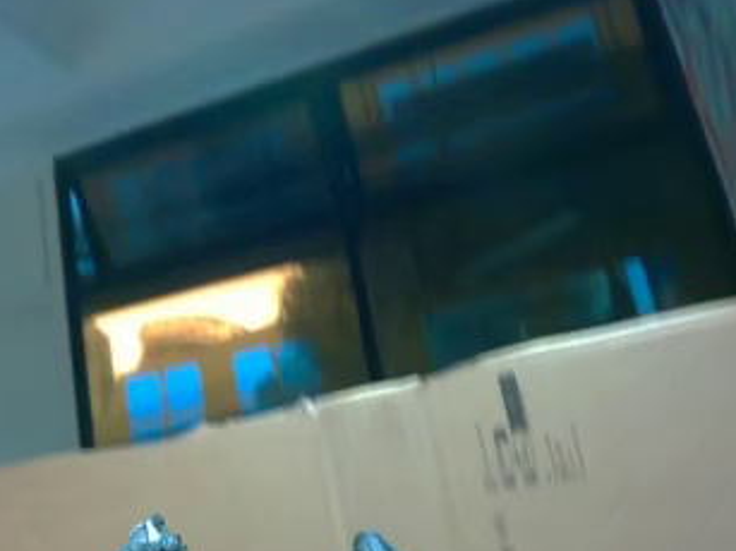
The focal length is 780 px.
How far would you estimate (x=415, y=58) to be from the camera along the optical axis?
311.2 centimetres

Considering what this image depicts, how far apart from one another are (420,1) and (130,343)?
1.812 metres

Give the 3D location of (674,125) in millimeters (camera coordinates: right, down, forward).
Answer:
(1022, -506, 2761)

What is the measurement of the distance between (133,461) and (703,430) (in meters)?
0.713

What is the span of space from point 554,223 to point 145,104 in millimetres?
1810

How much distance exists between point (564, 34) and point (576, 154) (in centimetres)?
46.3

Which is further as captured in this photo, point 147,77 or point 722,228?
point 147,77

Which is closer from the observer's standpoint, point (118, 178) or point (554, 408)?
point (554, 408)

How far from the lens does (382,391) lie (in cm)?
96.9

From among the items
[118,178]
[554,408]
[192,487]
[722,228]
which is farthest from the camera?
[118,178]

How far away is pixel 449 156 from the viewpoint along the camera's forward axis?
3000mm

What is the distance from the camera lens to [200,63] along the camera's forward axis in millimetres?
3154

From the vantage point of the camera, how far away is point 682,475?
854mm

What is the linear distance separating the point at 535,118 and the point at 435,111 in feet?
1.239

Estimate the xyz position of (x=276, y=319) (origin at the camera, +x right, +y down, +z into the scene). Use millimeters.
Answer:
(-371, 177, 3091)

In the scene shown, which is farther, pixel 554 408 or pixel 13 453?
pixel 13 453

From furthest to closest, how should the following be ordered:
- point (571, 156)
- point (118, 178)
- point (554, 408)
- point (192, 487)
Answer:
1. point (118, 178)
2. point (571, 156)
3. point (192, 487)
4. point (554, 408)

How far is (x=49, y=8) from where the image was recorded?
2.792 metres

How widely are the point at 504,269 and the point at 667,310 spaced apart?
0.545 m

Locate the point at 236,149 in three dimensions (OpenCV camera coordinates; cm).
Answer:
(-56.9, -53.7, 328.5)

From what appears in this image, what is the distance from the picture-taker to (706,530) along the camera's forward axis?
83.5 cm

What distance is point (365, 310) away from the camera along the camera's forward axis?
9.825 ft

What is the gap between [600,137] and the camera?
9.319ft
